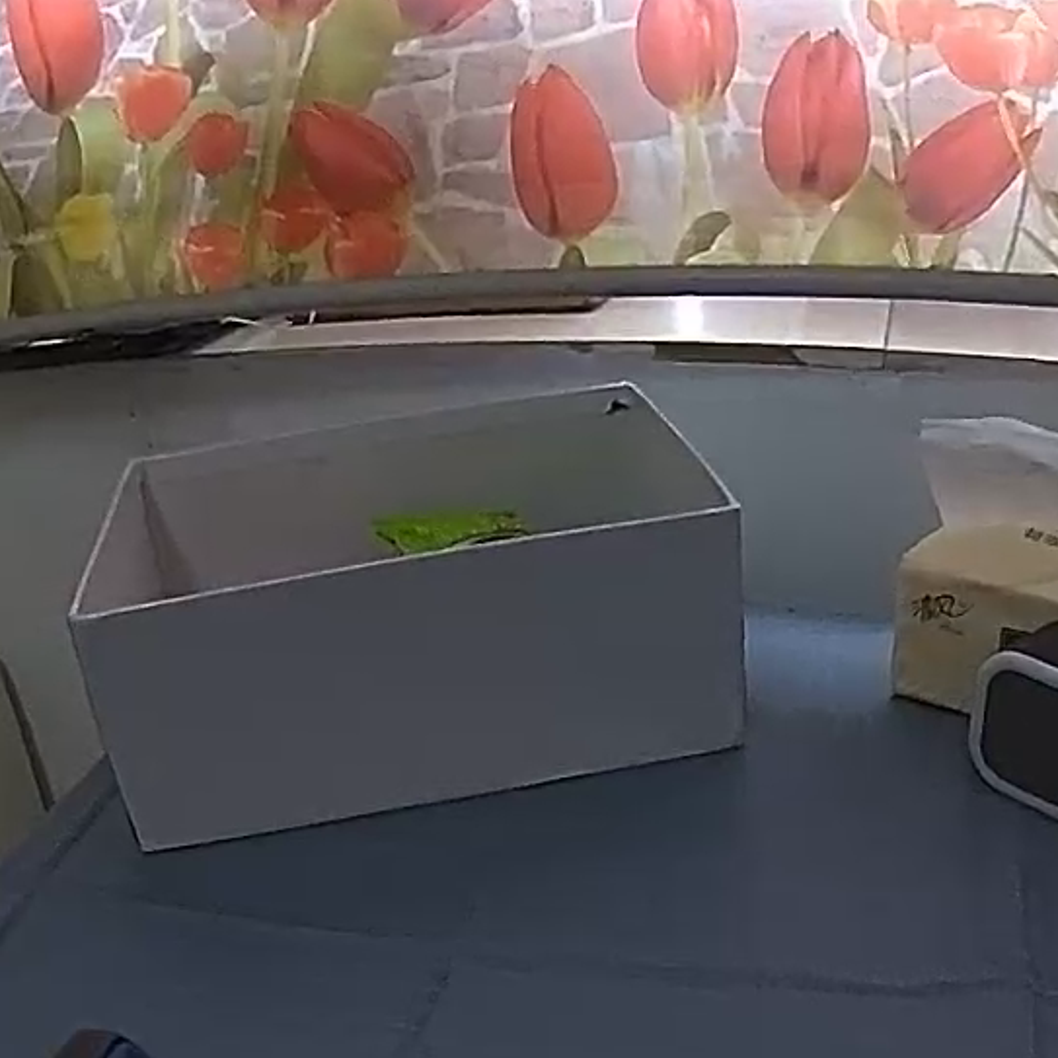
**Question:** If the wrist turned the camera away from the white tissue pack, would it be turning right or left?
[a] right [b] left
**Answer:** b

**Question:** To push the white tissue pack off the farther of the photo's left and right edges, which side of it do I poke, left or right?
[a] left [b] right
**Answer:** b

